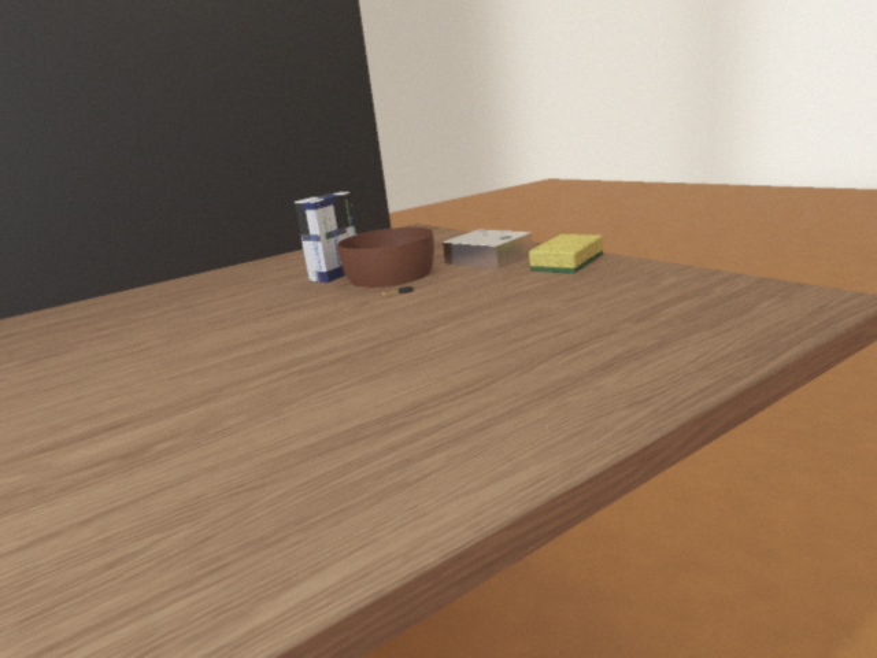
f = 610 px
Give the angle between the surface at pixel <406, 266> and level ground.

approximately 79°

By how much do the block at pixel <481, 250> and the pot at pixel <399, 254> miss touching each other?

approximately 17 millimeters

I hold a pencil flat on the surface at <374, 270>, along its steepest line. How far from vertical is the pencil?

approximately 10°

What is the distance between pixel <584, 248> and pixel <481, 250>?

approximately 132 millimeters

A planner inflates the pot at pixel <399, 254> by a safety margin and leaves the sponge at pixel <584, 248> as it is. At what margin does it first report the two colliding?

approximately 126 millimeters

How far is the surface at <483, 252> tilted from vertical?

approximately 1°

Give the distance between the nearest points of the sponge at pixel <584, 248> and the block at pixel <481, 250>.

approximately 35 millimeters

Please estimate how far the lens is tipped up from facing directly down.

approximately 70°

